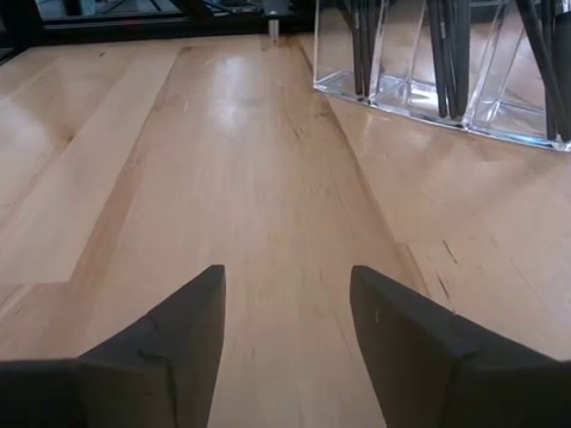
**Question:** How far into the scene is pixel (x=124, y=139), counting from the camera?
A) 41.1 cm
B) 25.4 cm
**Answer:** B

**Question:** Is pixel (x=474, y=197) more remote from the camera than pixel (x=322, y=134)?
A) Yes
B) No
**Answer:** B

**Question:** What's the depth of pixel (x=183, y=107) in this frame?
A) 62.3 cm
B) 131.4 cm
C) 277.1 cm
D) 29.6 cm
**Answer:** D

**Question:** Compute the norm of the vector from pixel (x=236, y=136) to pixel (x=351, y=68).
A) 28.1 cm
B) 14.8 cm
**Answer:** B

